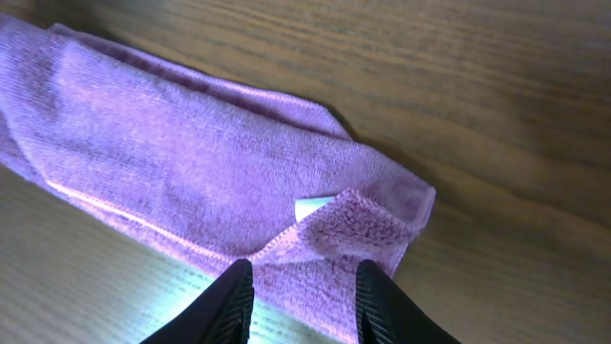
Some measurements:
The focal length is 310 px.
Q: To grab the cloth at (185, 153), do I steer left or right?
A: It's left for the cloth at (185, 153).
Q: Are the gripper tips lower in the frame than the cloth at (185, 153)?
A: Yes.
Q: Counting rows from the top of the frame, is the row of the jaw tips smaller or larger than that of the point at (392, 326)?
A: The row number is smaller for the jaw tips.
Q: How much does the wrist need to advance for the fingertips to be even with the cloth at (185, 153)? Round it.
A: 4 inches from the fingertips.
